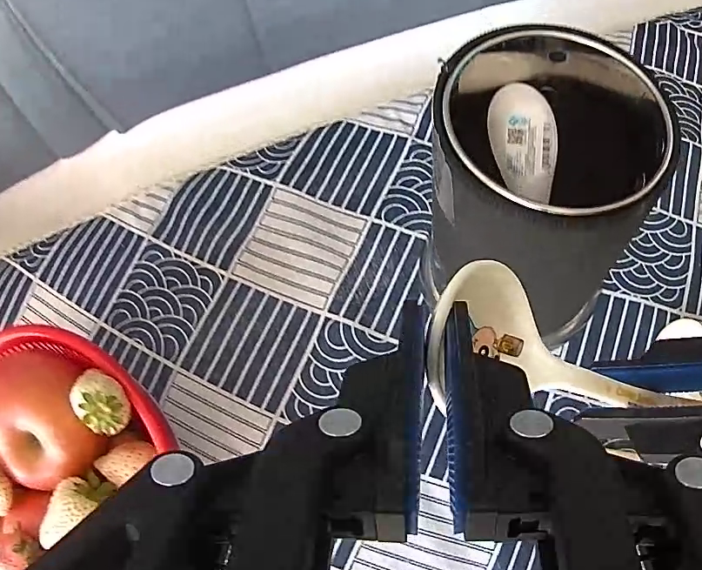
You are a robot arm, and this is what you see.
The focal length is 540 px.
distance from camera to the cloth near column 257, row 246 (metres): 0.369
larger camera distance the surface at column 581, row 27 or the surface at column 351, row 286: surface at column 581, row 27
the surface at column 354, row 344 depth (metres): 0.330
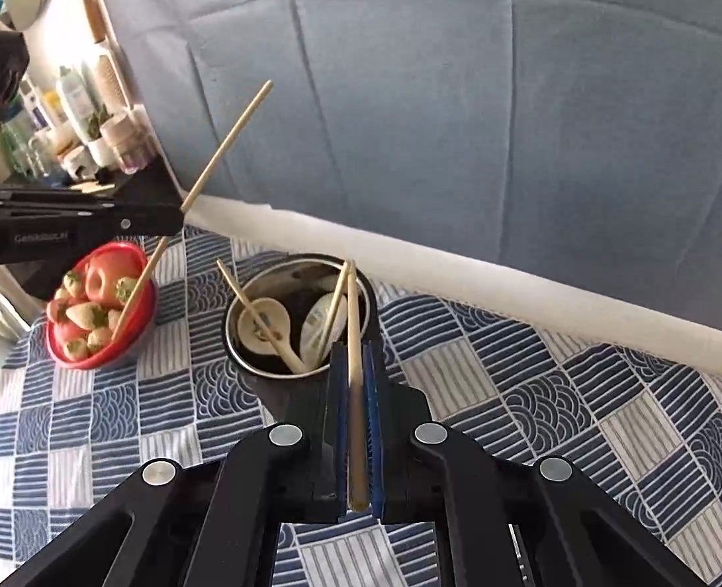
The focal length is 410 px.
distance from camera to the grey-blue padded backdrop near column 479, row 79 (metres): 0.299
larger camera distance the surface at column 644, row 482 or the surface at column 248, row 476: surface at column 644, row 482
the surface at column 310, row 179 depth (metres): 0.503
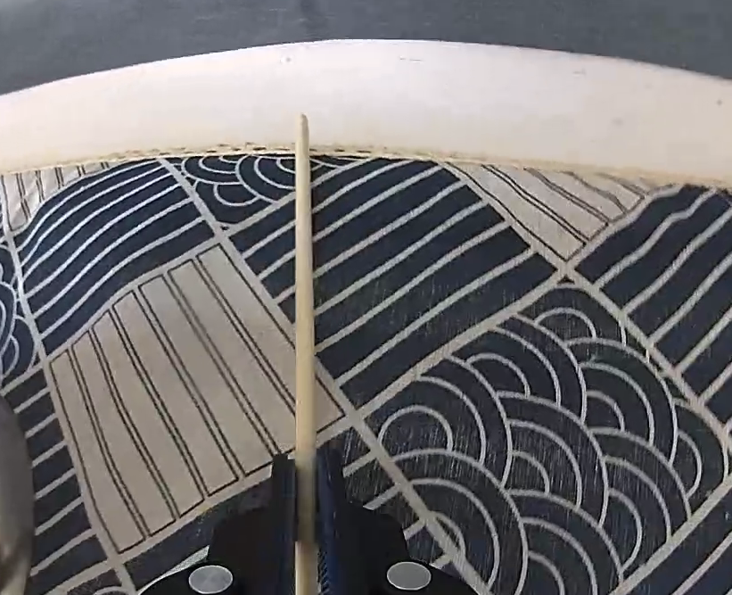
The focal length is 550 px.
distance from camera to the pale wooden chopstick near column 301, row 296 (metres): 0.153
larger camera distance the surface at column 396, row 546 or the surface at column 667, row 46: surface at column 667, row 46
the surface at column 489, row 291 depth (metres): 0.148
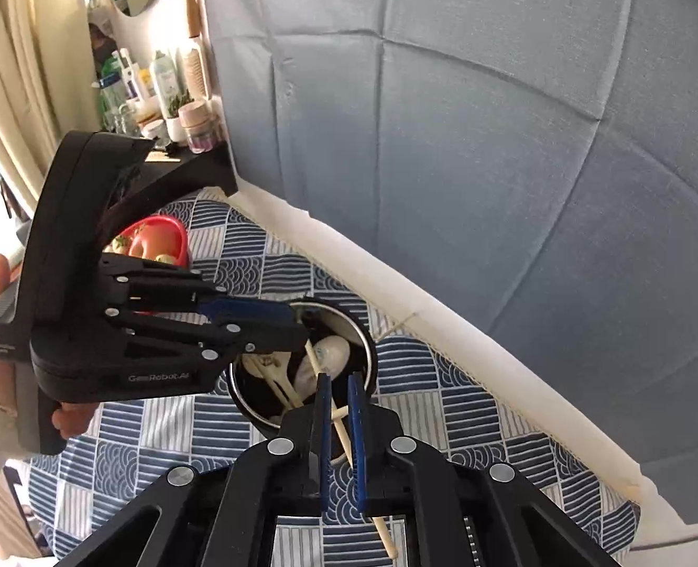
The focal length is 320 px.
distance from camera to the white spoon near column 329, row 352 (metres): 0.256
larger camera distance the surface at column 186, row 479 or the surface at column 557, row 361: surface at column 557, row 361
the surface at column 530, row 62 depth (metres): 0.174
